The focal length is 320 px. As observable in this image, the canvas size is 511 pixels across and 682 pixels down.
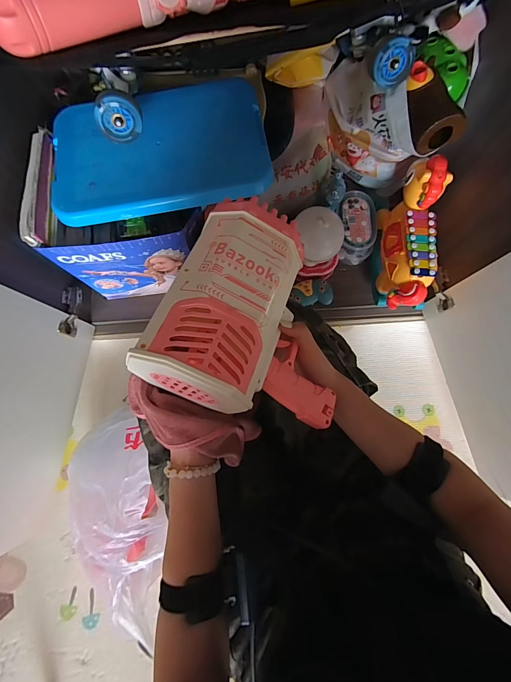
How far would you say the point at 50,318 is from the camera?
626 millimetres

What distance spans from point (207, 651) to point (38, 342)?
1.788 feet

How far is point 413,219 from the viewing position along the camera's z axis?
616 mm

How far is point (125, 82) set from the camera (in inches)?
18.75

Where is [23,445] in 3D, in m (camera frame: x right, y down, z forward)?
(-0.432, 0.185, 0.647)

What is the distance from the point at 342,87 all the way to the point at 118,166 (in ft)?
1.51

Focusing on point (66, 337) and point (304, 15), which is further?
point (66, 337)

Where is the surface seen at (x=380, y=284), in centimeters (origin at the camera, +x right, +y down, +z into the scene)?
(28.6, -13.7, 70.2)

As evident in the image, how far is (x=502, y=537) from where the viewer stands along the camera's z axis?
309 mm

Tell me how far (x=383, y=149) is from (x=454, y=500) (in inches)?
23.35

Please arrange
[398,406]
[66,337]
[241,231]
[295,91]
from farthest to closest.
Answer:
[398,406] > [66,337] > [295,91] > [241,231]

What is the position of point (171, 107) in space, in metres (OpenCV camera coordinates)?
(-0.148, -0.418, 0.526)

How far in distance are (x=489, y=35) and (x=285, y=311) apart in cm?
60.2

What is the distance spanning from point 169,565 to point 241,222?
0.36 meters

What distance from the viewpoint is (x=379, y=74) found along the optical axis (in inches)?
18.24

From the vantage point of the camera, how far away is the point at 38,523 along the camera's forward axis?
2.364 ft

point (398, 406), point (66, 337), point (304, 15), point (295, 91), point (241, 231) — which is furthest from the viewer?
point (398, 406)

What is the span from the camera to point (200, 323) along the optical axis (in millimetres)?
286

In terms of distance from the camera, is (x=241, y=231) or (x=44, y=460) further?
(x=44, y=460)

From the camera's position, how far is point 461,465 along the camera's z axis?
35.8cm

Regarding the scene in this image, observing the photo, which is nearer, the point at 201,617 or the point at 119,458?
the point at 201,617

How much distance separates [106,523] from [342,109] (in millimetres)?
843

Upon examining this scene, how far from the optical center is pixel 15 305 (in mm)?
545
